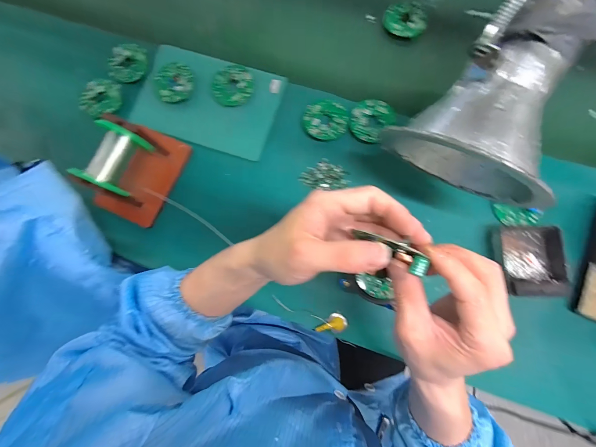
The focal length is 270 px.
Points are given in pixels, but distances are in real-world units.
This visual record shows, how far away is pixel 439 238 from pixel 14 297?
20.87 inches

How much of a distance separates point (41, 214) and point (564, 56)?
0.540 metres

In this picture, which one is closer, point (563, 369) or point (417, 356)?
point (417, 356)

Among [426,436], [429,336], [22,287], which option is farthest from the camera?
[22,287]

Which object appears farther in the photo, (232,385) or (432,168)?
(432,168)

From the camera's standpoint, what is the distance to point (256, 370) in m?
0.309

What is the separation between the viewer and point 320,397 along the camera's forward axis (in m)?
0.383

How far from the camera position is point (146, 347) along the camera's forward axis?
264mm

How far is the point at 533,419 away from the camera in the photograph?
1.467ft

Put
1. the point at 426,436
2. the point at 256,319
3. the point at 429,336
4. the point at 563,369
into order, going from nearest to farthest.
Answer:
1. the point at 429,336
2. the point at 426,436
3. the point at 563,369
4. the point at 256,319

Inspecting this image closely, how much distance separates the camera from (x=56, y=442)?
185 millimetres

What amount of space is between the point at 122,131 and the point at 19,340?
0.280 metres

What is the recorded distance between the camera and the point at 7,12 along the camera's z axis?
1.520 feet

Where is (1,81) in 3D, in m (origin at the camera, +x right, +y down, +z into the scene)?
(-0.496, -0.237, 0.455)

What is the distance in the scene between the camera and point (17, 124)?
462mm

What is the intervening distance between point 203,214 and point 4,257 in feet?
0.692

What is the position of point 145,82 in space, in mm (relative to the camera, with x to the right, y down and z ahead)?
(-246, -226, 436)

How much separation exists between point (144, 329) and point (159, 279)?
0.159 feet

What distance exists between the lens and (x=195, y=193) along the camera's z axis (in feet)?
1.340

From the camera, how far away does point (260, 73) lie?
0.425 meters

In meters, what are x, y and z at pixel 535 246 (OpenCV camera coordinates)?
(0.333, 0.032, 0.380)

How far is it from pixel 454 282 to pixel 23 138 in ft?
2.162

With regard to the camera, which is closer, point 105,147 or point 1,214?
point 1,214
